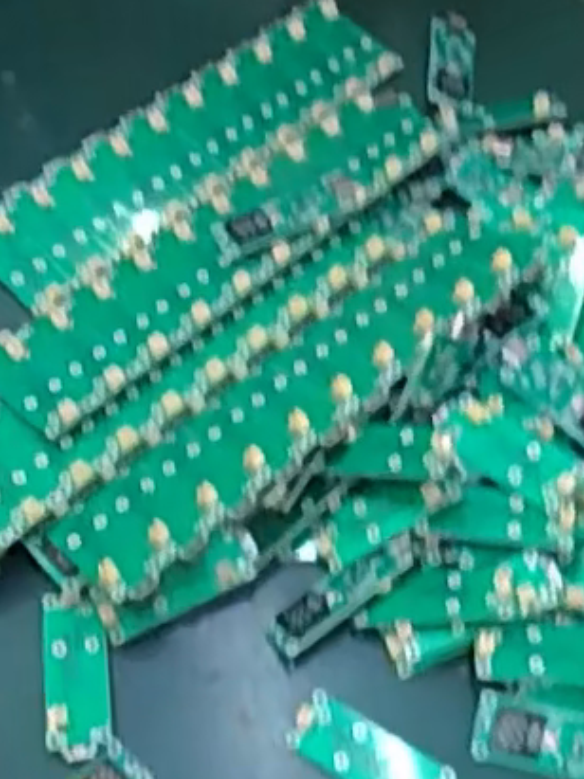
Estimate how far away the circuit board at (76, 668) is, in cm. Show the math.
Edge pixels: (72, 602), (75, 763)
Physical size ~ 4.8 cm
Apparent size = sqrt((75 - 72)**2 + (763 - 602)**2) = 161 px
Focal length ~ 1110 px
Depth = focal length * physical size / apparent size = 1110 * 4.8 / 161 = 33.1 cm
